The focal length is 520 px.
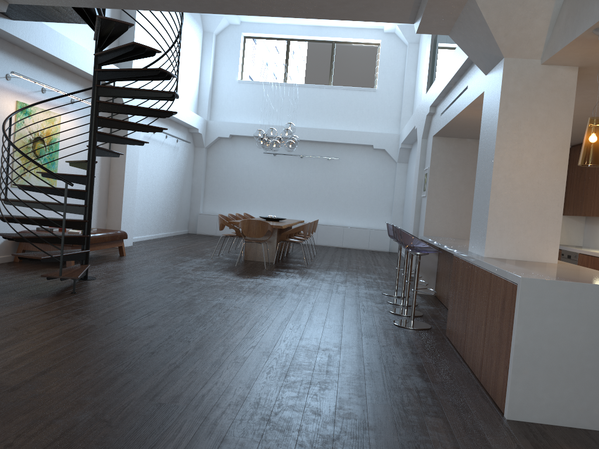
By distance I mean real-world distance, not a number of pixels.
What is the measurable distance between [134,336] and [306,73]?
41.5 feet

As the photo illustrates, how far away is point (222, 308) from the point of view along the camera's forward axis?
18.0 ft

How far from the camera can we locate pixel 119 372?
3332mm

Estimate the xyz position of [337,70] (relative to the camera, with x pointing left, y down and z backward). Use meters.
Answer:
(-1.14, -4.58, -15.40)

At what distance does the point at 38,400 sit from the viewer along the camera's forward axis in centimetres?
280

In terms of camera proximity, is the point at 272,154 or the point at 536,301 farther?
the point at 272,154

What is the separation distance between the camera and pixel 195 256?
985cm

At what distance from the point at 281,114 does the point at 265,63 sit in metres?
1.71

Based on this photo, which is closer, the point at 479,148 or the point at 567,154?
the point at 567,154

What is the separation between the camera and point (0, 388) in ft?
9.59

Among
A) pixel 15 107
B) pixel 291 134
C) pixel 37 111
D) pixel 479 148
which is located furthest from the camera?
pixel 291 134

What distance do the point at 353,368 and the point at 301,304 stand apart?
88.3 inches

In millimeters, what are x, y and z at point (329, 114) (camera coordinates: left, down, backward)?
(-879, -3216, -15129)

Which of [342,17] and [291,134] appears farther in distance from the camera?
[291,134]

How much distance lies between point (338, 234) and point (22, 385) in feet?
39.7

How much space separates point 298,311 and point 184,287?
5.51 feet

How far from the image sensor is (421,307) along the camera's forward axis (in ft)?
21.5

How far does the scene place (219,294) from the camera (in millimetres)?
6224

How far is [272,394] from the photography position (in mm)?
3175

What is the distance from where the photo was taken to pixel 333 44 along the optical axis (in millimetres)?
15347

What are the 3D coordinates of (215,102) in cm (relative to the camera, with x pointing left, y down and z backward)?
(250, -363, -1546)

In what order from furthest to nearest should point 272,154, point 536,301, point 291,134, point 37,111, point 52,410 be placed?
1. point 272,154
2. point 291,134
3. point 37,111
4. point 536,301
5. point 52,410

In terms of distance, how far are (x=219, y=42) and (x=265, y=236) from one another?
8.08m
